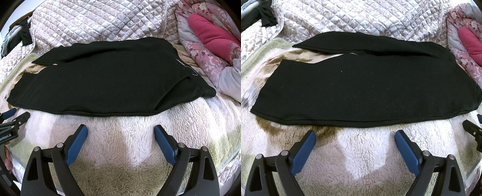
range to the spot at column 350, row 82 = 0.16 m.
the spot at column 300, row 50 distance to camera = 0.23 m.
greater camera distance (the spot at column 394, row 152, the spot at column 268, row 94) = The spot at column 268, row 94.
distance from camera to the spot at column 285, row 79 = 0.15 m.
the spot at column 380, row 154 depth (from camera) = 0.09 m.
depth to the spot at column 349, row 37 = 0.26 m.
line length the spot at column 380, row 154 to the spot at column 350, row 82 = 0.11 m.
